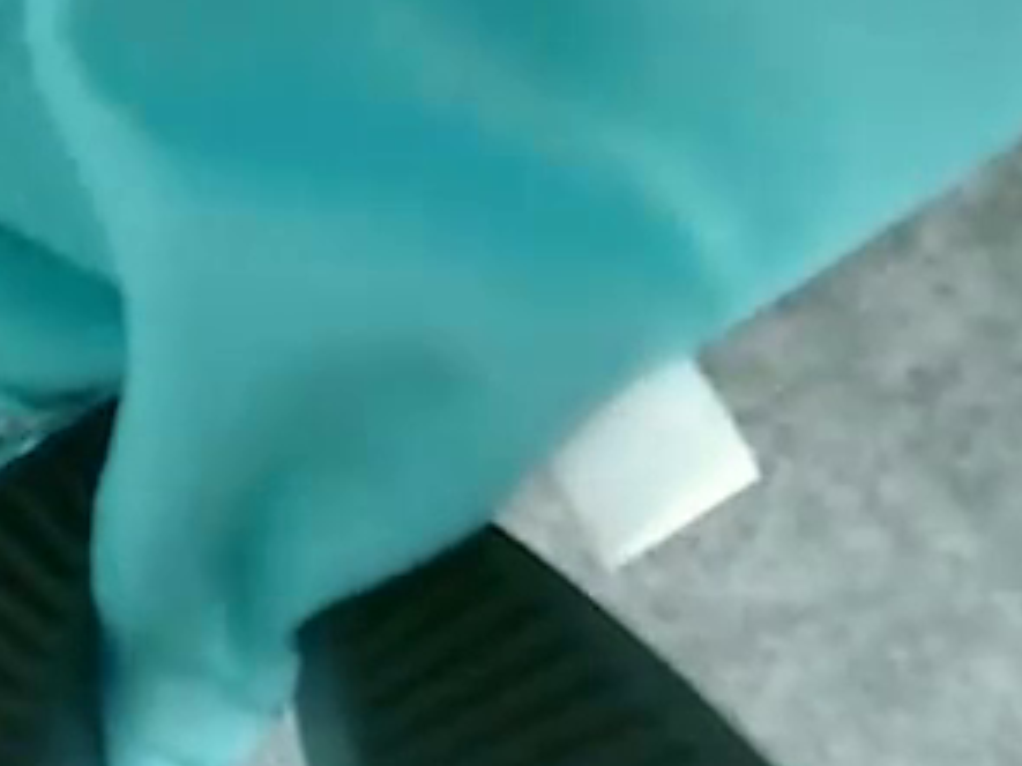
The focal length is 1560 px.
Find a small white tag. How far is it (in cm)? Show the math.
Position in the image: (653, 462)
Endpoints: (571, 511), (729, 410)
Size in the image = √((729 - 571)² + (511 - 410)²) = 188 px
True size ≈ 1.5 cm
Distance from the camera = focal length · true size / size in the image = 1560 · 1.5 / 188 = 12.4 cm
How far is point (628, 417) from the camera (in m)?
0.120
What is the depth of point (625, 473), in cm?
12.2
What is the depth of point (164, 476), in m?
0.109
